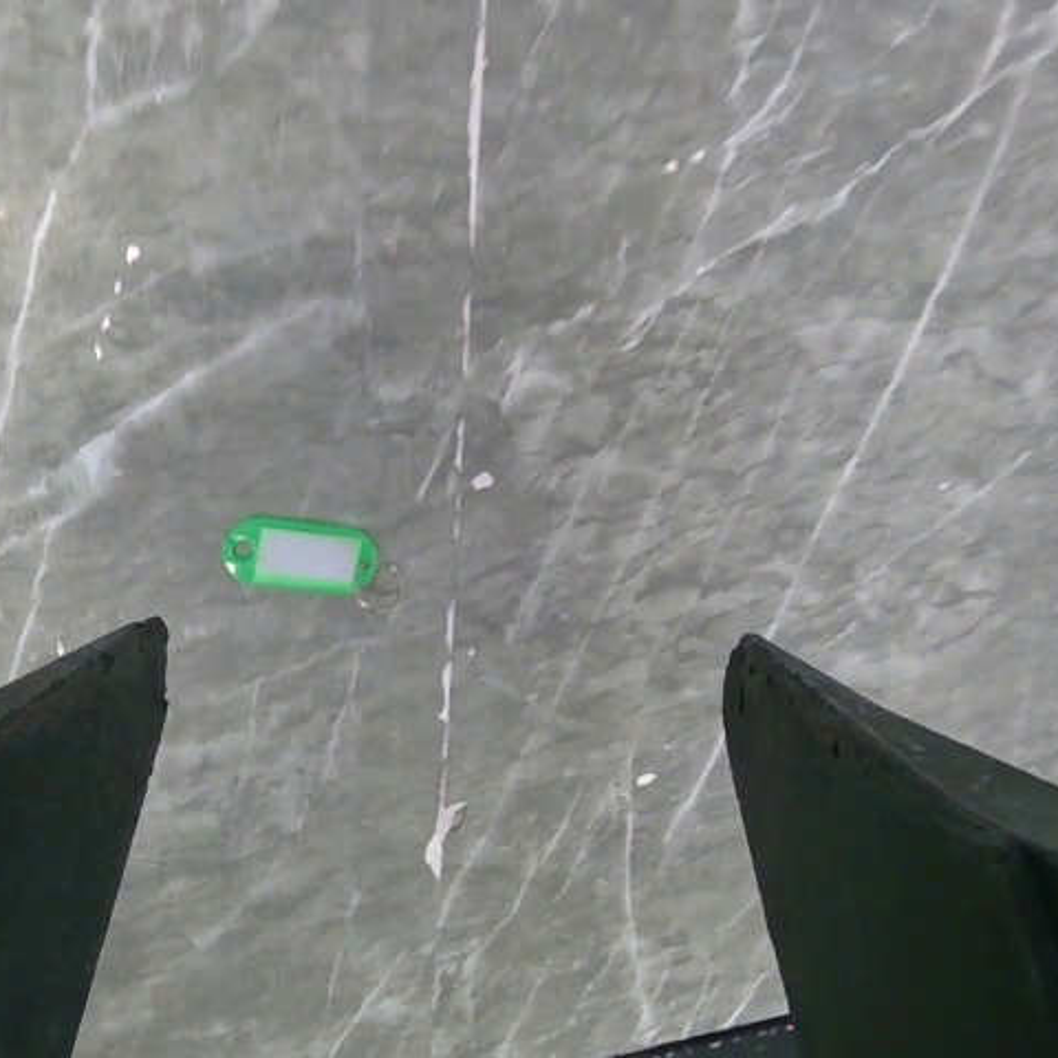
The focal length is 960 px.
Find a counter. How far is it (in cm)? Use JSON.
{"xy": [918, 309], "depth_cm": 36.5}
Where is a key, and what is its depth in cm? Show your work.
Position in the image: (298, 552)
Edges: (224, 546), (381, 565)
Size in pixels = √((381 - 224)² + (565 - 546)²) = 158 px
Physical size ≈ 5.0 cm
Distance = focal length × physical size / size in pixels = 960 × 5.0 / 158 = 30.4 cm
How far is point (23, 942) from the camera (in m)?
0.103
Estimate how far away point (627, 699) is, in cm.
36.5
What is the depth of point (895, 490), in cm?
38.3
